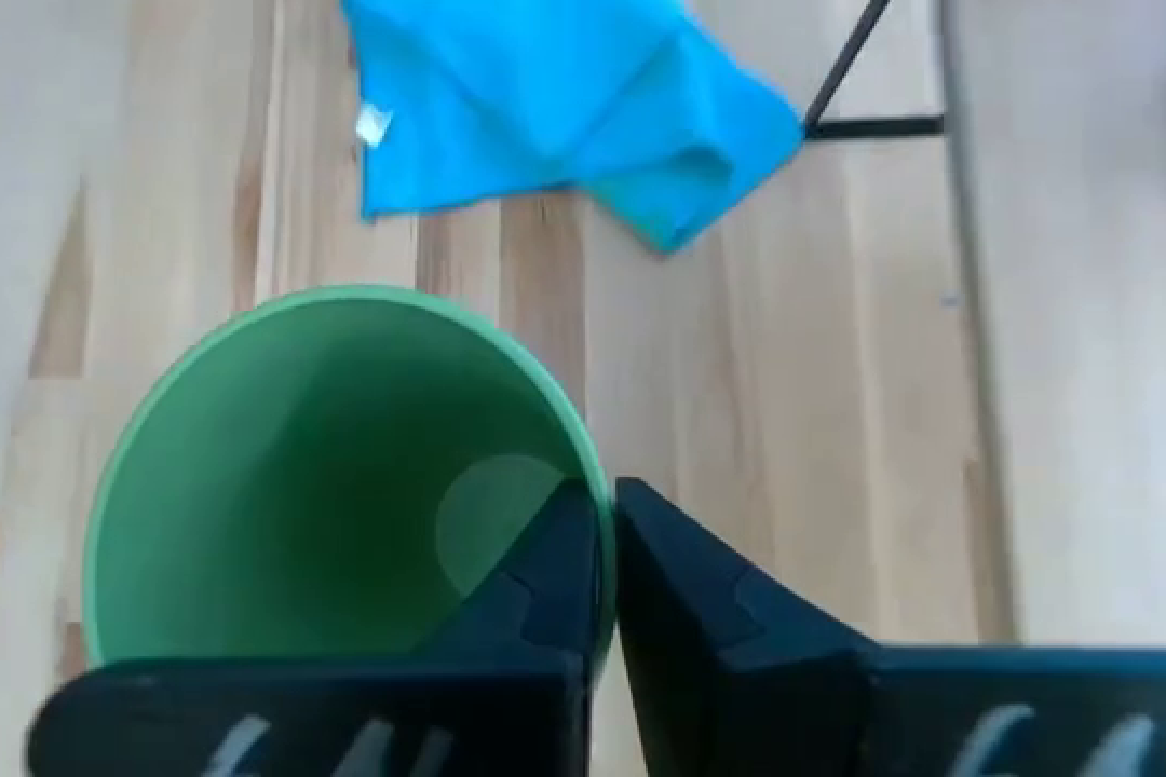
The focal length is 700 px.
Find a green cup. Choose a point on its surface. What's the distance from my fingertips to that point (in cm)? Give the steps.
Where the fingertips would meet: pixel (610, 509), depth ≈ 10.9 cm
Green cup: pixel (348, 450), depth ≈ 14.3 cm
Forward = object depth - fingertip depth = 14.3 - 10.9 = 3.4 cm
Right of the fingertips ≈ -5.0 cm
Down from the fingertips ≈ -0.6 cm
Straight-line distance = sqrt(forward^2 + right^2 + down^2) = sqrt(3.4^2 + (-5.0)^2 + (-0.6)^2) = 6.1 cm
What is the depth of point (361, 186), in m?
0.38
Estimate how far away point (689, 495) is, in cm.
34.1
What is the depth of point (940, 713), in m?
0.04
